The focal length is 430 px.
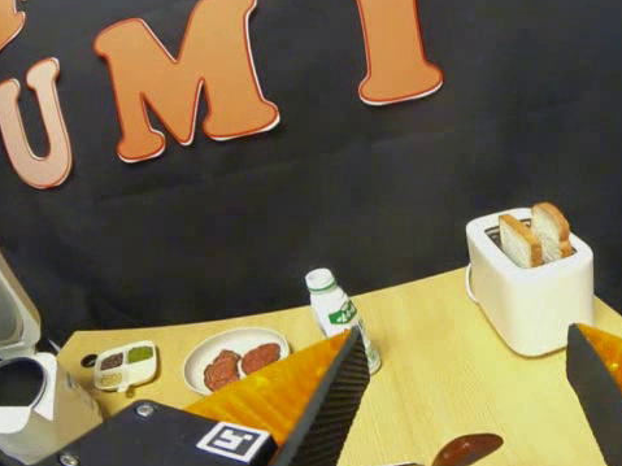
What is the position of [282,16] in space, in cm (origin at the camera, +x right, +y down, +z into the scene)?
(-7.9, -42.6, 66.0)

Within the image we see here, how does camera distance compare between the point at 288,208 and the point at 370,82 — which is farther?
the point at 288,208

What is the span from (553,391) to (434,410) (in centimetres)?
14.6

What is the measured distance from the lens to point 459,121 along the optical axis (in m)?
0.720

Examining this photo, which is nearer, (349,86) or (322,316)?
(322,316)

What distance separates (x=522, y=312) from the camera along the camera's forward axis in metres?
0.434

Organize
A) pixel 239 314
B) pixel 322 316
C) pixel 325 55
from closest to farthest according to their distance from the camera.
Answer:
pixel 322 316 < pixel 325 55 < pixel 239 314

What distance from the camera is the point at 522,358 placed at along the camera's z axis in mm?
481

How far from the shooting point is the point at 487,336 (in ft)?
1.809

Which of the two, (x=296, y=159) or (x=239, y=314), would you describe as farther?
(x=239, y=314)

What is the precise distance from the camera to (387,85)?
0.700m

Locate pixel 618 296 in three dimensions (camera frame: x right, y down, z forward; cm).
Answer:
(76.5, 23.3, 86.2)

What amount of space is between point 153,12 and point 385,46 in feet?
1.550

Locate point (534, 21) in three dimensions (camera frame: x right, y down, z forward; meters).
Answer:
(0.411, -0.461, 0.618)

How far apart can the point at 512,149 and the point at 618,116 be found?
0.276 m

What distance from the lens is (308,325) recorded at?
755 millimetres

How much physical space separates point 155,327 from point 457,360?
26.58 inches

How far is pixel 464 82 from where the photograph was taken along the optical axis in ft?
2.253

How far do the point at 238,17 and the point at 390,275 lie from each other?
0.652m

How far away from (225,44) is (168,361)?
0.676m

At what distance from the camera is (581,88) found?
2.181ft

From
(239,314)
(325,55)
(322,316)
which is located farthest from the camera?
(239,314)

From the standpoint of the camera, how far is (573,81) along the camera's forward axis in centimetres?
66.0
